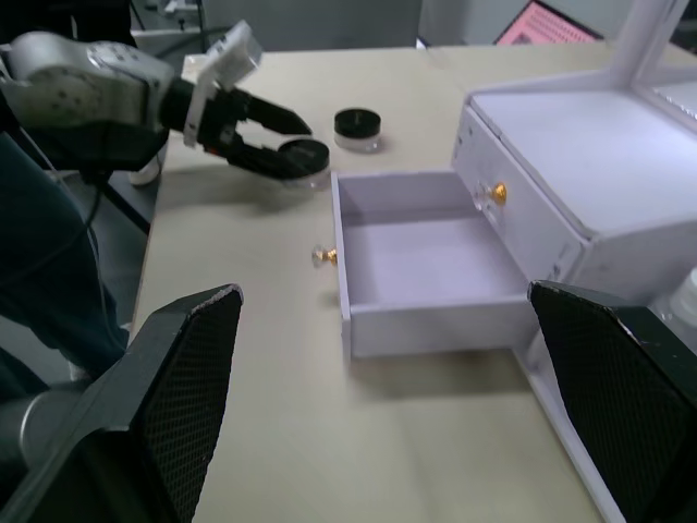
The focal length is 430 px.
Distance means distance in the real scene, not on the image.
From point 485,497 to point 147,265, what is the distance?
28.8 centimetres

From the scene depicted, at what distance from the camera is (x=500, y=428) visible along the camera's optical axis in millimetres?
252

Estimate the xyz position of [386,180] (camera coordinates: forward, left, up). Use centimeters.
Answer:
(34.5, -2.8, 6.2)

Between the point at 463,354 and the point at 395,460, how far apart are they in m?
0.086

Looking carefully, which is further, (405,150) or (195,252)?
(405,150)

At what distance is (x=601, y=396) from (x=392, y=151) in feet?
1.385

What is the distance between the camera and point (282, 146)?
42.7cm

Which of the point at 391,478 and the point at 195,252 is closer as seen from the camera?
the point at 391,478

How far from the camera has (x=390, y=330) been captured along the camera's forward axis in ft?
0.861

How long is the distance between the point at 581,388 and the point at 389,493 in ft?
0.572

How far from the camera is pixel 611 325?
7.3 cm

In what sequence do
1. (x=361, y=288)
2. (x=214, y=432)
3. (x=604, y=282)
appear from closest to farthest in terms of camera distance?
(x=214, y=432) < (x=604, y=282) < (x=361, y=288)

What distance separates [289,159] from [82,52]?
0.607ft

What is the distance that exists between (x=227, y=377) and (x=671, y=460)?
80mm

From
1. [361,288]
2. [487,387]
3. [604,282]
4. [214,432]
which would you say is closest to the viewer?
[214,432]

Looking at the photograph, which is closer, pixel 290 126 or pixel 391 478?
pixel 391 478

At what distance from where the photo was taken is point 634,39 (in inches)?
11.81

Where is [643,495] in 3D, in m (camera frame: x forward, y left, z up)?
(0.067, -0.046, -0.037)

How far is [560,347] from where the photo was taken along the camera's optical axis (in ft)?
0.303

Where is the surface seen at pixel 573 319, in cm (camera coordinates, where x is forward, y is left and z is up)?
(8.6, -4.5, -1.3)

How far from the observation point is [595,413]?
0.257 ft

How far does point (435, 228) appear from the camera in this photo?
361 millimetres

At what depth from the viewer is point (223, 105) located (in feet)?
1.207
